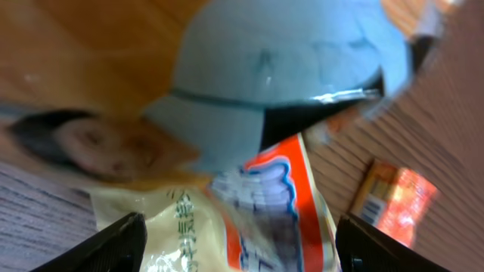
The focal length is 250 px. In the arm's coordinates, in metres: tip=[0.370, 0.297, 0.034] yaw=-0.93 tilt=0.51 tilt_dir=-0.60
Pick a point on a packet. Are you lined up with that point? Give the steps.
Packet: pixel (395, 196)
Spot straight below the gripper: (211, 191)
Gap right in the image ≈ 0.121 m
Gap up in the image ≈ -0.022 m
Image right, in the arm's axes = (cos(yaw), sin(yaw)) = (cos(-0.93), sin(-0.93)) = (0.598, -0.802)
Image up, in the arm's axes = (-sin(yaw), cos(yaw)) = (0.802, 0.598)
Move = gap right × image right + gap up × image up = 0.121 × (0.598, -0.802) + (-0.022) × (0.802, 0.598) = (0.055, -0.110) m
Target = tip + move = (0.370, 0.297) + (0.055, -0.110) = (0.425, 0.187) m
Distance to move = √(0.055² + (-0.110)²) = 0.123 m
Lined up (within 0.02 m)? 0.123 ≥ 0.02, so no
